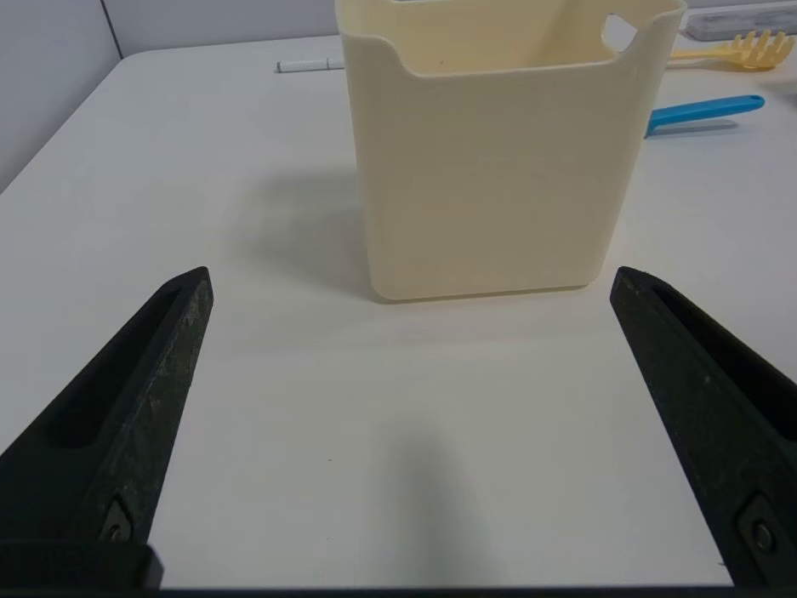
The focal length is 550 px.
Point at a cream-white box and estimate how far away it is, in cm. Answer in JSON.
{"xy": [495, 156], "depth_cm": 21.8}
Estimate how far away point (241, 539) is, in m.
0.190
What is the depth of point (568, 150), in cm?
21.9
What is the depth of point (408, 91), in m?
0.198
